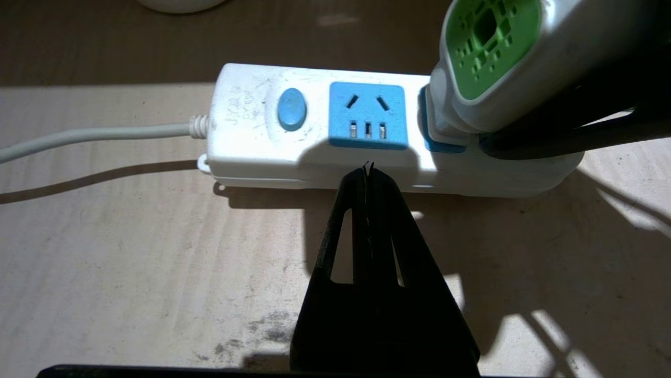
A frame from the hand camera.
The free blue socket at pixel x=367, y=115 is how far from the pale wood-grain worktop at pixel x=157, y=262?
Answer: 12.4 cm
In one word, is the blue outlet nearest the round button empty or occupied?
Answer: Empty
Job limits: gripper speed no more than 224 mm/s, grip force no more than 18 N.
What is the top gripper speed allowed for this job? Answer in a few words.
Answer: 224 mm/s
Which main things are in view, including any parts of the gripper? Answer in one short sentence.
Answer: There is a white power strip with a cable, a white and green device, black gripper fingers and a pale table.
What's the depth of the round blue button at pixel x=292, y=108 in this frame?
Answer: 13.4 cm
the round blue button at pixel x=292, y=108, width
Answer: 1.1 cm
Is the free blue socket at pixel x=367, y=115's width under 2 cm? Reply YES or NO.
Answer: NO
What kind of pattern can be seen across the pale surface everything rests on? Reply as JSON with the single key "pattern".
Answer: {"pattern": "wood grain"}
